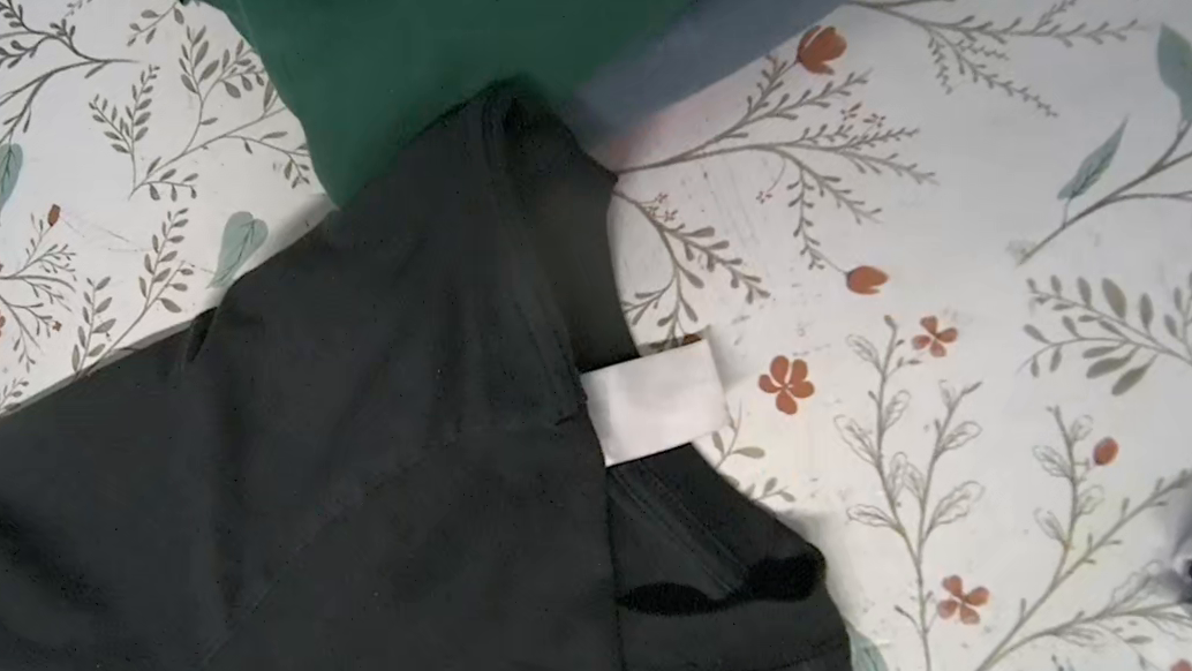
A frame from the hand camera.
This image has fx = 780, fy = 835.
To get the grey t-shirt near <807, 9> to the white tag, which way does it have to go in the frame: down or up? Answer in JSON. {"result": "down"}
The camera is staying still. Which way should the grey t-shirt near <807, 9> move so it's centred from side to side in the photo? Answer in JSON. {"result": "left"}
